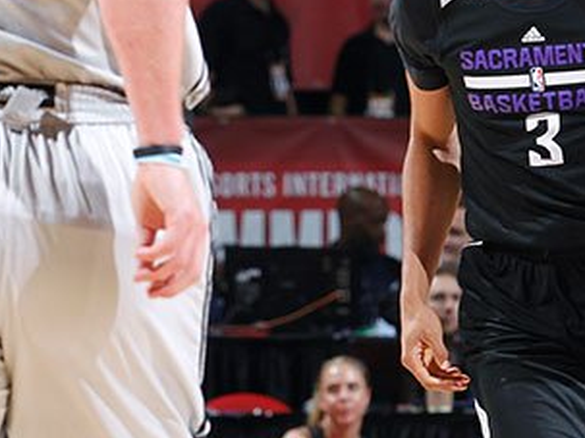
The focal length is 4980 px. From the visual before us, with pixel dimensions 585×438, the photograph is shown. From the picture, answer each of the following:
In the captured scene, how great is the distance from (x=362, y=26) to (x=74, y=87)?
2164cm

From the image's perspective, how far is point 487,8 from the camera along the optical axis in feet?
35.0

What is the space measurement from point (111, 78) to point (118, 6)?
0.50 metres

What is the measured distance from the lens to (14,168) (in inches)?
249

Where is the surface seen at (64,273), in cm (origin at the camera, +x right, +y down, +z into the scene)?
(-29, 7, 626)

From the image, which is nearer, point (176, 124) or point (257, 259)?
point (176, 124)

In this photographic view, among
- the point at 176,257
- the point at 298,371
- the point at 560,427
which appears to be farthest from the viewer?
the point at 298,371

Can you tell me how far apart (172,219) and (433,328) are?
15.9 feet

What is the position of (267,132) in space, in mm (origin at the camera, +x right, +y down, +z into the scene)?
(-125, -434, 24927)

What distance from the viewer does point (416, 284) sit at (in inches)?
430

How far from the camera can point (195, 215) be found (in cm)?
598

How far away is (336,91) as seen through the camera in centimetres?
2671

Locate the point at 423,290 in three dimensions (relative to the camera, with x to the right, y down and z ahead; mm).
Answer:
(289, 157, 10950)

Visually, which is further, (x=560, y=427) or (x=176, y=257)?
(x=560, y=427)

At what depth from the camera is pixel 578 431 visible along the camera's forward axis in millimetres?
10461

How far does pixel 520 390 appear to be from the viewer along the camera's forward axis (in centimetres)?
1054

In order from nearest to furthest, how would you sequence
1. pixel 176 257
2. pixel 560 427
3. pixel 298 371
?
pixel 176 257
pixel 560 427
pixel 298 371

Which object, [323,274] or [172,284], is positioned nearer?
[172,284]

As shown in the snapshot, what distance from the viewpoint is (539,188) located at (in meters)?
10.7

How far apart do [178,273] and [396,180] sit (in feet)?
62.5

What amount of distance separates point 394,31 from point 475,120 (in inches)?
23.7

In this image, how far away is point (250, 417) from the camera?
18.5 metres

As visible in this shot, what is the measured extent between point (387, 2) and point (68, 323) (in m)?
20.5
